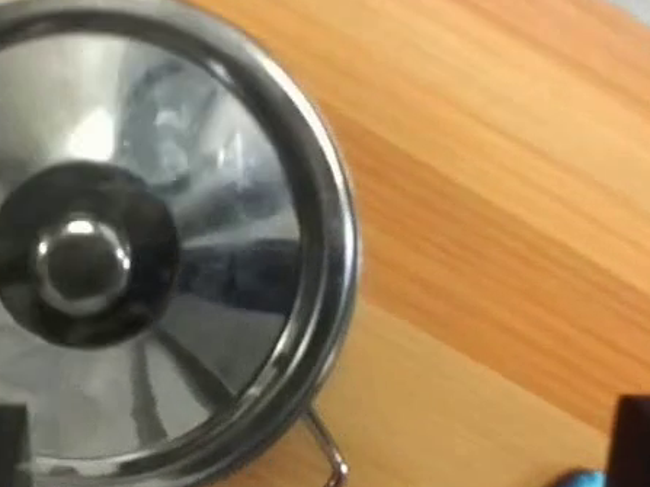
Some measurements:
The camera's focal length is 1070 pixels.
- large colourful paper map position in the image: large colourful paper map not found
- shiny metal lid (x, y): (83, 263)
